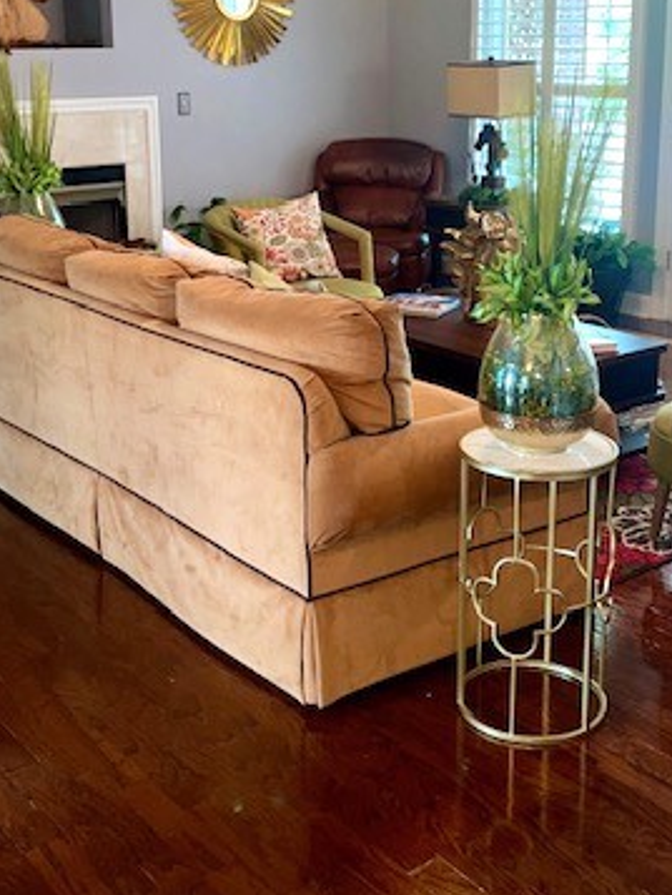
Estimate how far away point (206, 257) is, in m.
3.939
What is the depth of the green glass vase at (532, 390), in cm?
253.7
